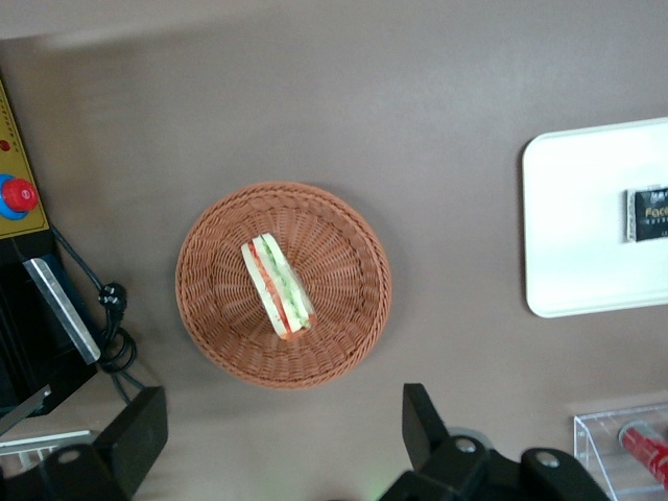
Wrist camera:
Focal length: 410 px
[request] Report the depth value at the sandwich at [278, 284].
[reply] Approximately 20.2 in.
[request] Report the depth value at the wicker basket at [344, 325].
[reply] Approximately 23.6 in.
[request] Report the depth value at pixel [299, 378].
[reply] Approximately 23.2 in.
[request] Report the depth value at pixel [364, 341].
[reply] Approximately 22.4 in.
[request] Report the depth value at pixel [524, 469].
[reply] Approximately 3.8 in.
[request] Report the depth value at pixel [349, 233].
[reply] Approximately 22.0 in.
